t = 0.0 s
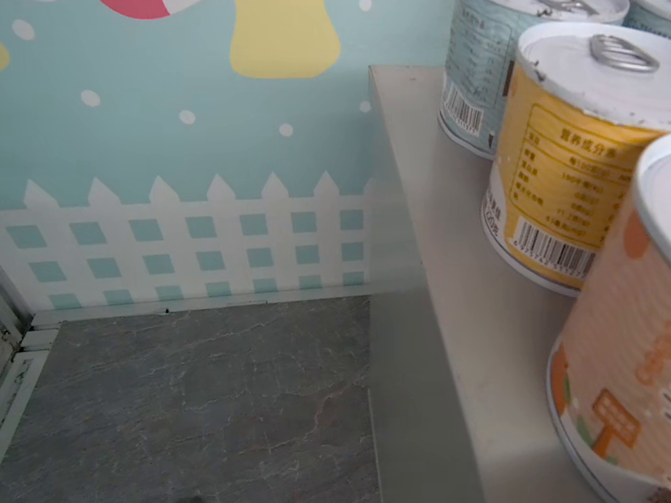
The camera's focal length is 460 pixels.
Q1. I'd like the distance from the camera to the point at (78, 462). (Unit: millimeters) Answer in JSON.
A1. {"value_mm": 495}

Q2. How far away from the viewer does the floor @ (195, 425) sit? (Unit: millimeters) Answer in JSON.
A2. {"value_mm": 511}

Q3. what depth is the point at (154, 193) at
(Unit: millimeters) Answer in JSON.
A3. {"value_mm": 570}

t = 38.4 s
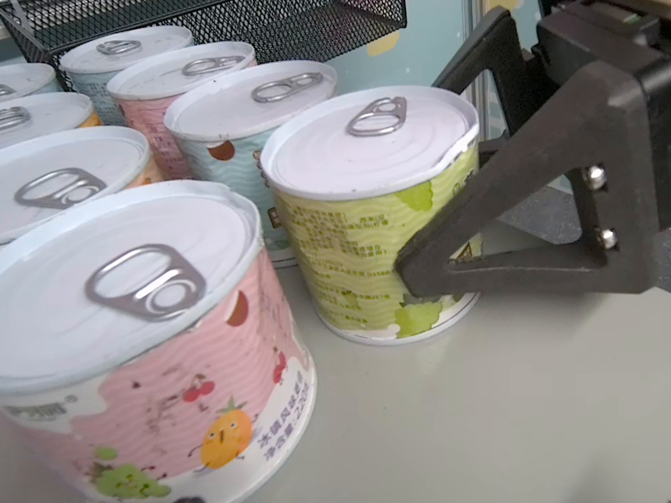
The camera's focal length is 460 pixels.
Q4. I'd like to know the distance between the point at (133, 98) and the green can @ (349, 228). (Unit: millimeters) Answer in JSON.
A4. {"value_mm": 158}

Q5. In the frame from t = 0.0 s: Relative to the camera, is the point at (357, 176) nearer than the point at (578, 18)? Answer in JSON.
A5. {"value": false}

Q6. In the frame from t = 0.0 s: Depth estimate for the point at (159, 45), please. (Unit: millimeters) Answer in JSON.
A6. {"value_mm": 474}

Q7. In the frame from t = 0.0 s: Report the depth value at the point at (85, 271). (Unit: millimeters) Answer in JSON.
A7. {"value_mm": 631}

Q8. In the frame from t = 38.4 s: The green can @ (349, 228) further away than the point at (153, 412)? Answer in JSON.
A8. {"value": true}

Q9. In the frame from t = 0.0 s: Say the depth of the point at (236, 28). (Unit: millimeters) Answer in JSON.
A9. {"value_mm": 464}

